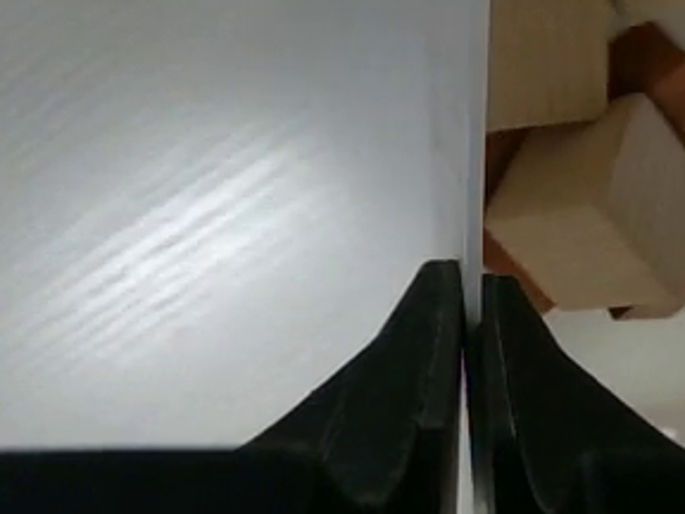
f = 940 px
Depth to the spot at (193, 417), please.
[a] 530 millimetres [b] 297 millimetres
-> [b] 297 millimetres
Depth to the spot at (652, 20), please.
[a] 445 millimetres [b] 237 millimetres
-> [b] 237 millimetres
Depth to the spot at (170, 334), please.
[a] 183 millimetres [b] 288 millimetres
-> [b] 288 millimetres
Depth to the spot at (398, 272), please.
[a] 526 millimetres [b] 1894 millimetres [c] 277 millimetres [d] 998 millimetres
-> [c] 277 millimetres
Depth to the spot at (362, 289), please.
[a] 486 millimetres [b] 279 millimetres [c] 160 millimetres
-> [b] 279 millimetres
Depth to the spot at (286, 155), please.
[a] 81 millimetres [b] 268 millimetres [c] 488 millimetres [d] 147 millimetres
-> [b] 268 millimetres
